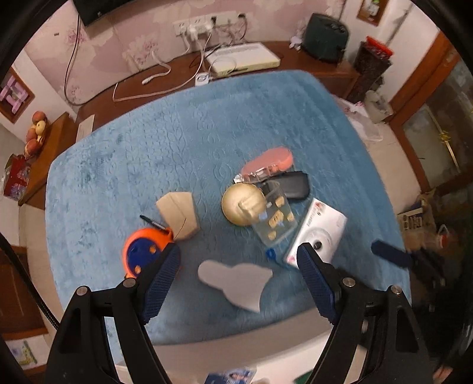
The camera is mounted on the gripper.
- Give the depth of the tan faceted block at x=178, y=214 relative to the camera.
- ~20.6 cm.
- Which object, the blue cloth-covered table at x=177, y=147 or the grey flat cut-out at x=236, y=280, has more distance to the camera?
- The blue cloth-covered table.
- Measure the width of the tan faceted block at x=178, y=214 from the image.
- ~4.2 cm.
